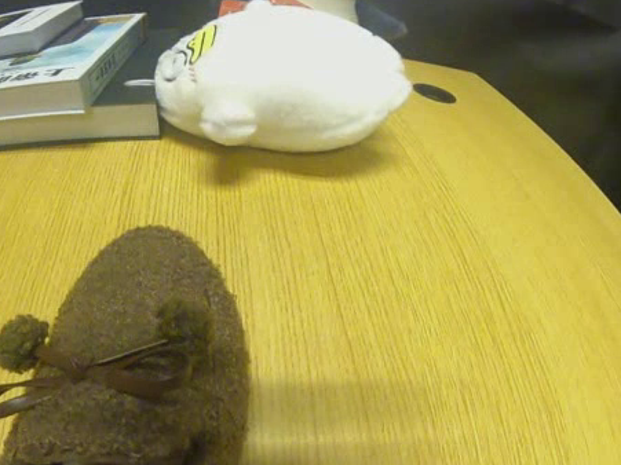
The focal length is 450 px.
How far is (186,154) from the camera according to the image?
13.20 inches

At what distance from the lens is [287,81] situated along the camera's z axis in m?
0.30

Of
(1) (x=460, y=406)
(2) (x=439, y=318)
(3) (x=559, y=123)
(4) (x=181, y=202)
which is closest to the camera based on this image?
(1) (x=460, y=406)

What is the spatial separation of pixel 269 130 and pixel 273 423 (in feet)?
0.72

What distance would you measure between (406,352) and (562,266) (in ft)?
0.56

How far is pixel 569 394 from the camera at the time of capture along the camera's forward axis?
0.23 meters

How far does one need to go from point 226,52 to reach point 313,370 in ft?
0.83

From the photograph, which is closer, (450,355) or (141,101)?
(450,355)

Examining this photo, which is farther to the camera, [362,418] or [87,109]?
[87,109]

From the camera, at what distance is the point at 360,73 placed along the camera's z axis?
30.6 cm

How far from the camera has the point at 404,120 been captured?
428mm

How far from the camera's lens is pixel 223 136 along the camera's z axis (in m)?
0.29

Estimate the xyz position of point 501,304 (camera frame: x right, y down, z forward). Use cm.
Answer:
(12.4, 4.6, 27.0)

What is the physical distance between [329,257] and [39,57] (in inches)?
13.31

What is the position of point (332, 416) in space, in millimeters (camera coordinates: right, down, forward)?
(13, 98, 198)

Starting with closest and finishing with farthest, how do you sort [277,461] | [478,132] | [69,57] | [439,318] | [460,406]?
[277,461] < [460,406] < [439,318] < [69,57] < [478,132]

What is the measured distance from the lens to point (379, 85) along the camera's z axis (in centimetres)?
31.0

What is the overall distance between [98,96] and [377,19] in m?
0.28

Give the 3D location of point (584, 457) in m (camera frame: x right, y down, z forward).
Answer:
(0.170, 0.132, 0.196)

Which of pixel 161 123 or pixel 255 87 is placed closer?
pixel 255 87

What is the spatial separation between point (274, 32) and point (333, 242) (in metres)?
0.18

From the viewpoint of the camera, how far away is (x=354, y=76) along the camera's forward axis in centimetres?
30.5

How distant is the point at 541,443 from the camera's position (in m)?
0.20
